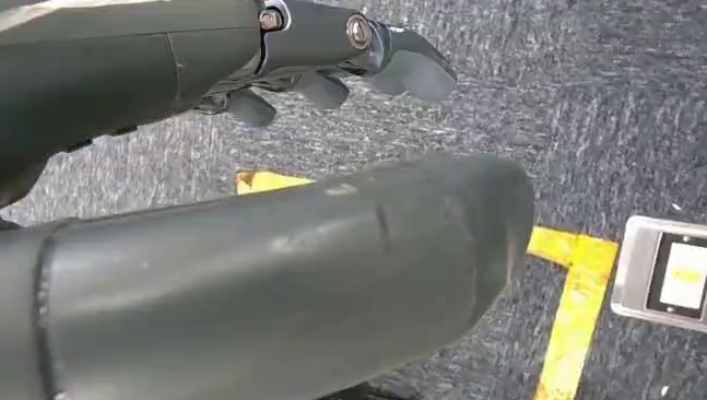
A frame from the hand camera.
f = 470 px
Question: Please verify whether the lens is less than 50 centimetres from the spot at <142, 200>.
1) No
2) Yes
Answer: 1) No

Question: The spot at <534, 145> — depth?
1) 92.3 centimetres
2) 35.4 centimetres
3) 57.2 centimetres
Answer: 3) 57.2 centimetres

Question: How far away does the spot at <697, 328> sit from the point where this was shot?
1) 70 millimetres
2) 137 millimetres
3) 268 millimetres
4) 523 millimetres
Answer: 4) 523 millimetres

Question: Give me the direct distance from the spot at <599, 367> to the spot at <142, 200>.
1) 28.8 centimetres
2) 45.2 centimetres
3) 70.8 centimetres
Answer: 3) 70.8 centimetres

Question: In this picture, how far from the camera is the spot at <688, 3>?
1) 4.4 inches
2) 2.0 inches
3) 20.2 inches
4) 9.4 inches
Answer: 3) 20.2 inches

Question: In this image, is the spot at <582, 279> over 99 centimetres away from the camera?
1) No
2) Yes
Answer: 1) No

